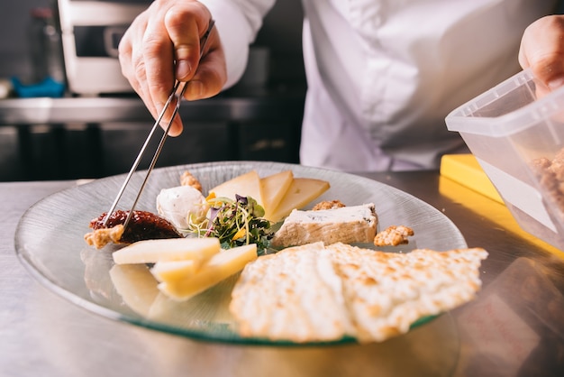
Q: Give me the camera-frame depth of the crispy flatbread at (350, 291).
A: 42.1 cm
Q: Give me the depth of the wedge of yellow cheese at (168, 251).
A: 46.7 cm
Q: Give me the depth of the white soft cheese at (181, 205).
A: 58.9 cm
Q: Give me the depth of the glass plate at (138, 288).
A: 45.7 cm
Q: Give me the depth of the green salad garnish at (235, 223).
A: 56.5 cm
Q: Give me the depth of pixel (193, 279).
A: 43.9 cm
